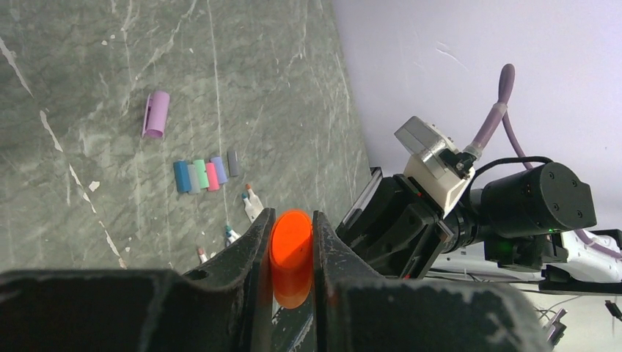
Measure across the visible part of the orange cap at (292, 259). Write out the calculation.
Physical span ≈ 1.1 cm
Edge pixels: (270, 259), (312, 259)
Apparent span = 312 - 270 = 42 px
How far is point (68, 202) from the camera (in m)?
0.235
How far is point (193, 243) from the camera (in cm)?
32.7
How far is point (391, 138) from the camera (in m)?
0.801
